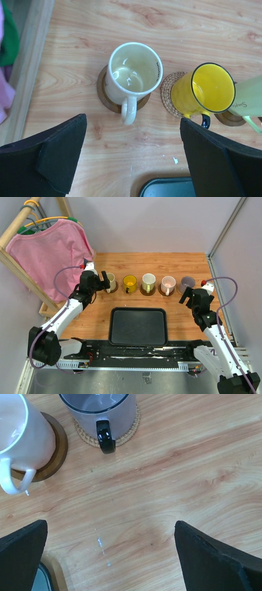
the pink cup @ (1, 422) to the surface at (131, 457) straight line	18.5 centimeters
camera depth of the pink cup @ (1, 422)	28.4 centimeters
camera-to-surface at (79, 510) distance	30.8 centimeters
